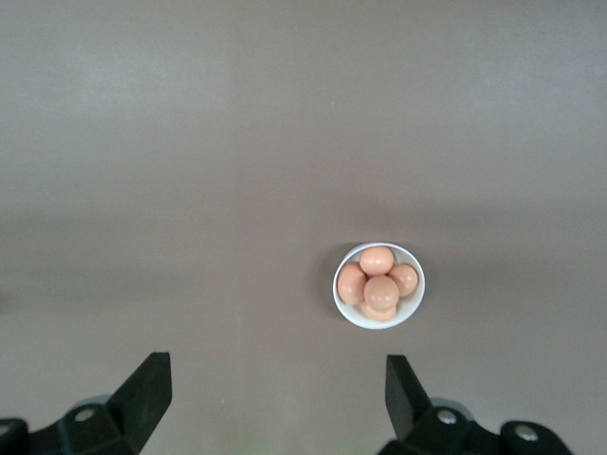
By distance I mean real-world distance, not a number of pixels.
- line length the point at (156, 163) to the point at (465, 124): 15.7 in
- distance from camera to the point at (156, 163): 18.7 in
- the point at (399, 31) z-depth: 17.2 in
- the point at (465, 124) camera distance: 18.2 in
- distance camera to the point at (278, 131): 18.3 in
